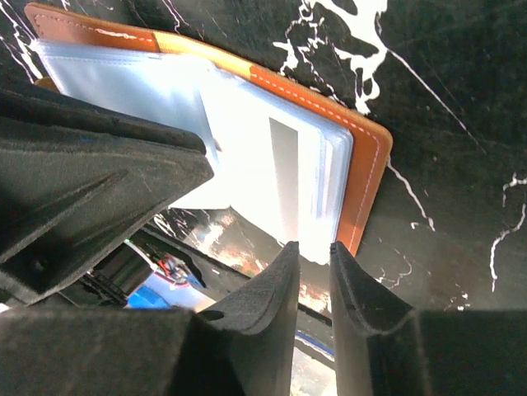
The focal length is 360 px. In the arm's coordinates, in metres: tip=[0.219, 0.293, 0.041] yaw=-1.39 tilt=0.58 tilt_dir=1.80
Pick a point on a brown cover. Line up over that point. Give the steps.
Brown cover: at (63, 26)
Going straight down, the gripper lands at: (334, 219)
Offset right in the image ≈ -0.140 m
Offset up in the image ≈ 0.053 m
Image right, in the arm's axes = (cos(yaw), sin(yaw)) = (cos(-1.39), sin(-1.39)) = (0.180, -0.984)
Image up, in the arm's axes = (-sin(yaw), cos(yaw)) = (0.984, 0.180)
Move = offset right × image right + offset up × image up = -0.140 × (0.180, -0.984) + 0.053 × (0.984, 0.180) = (0.027, 0.147) m
Goal = tip + move = (0.219, 0.293) + (0.027, 0.147) = (0.246, 0.440) m
Length of the move = √(0.027² + 0.147²) = 0.149 m
Already lined up (within 0.02 m)? 0.149 ≥ 0.02, so no
